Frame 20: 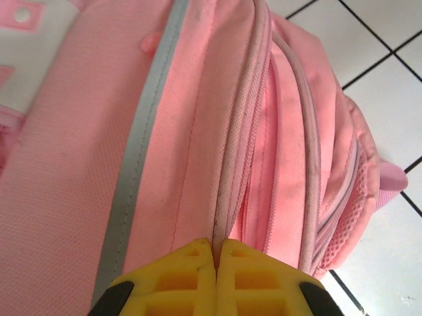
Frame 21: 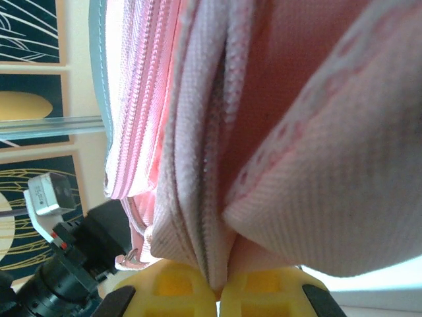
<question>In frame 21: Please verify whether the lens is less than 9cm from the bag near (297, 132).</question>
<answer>Yes.</answer>
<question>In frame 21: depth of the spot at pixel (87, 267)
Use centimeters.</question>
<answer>About 24.1cm.</answer>
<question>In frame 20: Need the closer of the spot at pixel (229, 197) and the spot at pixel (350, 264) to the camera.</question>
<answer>The spot at pixel (229, 197).</answer>
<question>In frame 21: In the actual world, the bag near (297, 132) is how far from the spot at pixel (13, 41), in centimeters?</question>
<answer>About 60.5cm.</answer>
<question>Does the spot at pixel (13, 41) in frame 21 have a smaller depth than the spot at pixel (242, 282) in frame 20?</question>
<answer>No.</answer>
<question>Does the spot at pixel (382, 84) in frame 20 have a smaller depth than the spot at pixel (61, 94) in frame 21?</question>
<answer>Yes.</answer>
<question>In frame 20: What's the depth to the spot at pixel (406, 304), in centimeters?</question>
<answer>About 22.2cm.</answer>
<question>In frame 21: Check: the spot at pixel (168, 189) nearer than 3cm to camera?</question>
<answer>No.</answer>
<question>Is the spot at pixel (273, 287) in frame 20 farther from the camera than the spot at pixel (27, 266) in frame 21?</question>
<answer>No.</answer>
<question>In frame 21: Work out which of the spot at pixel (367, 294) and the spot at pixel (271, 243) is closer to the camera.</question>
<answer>The spot at pixel (271, 243).</answer>
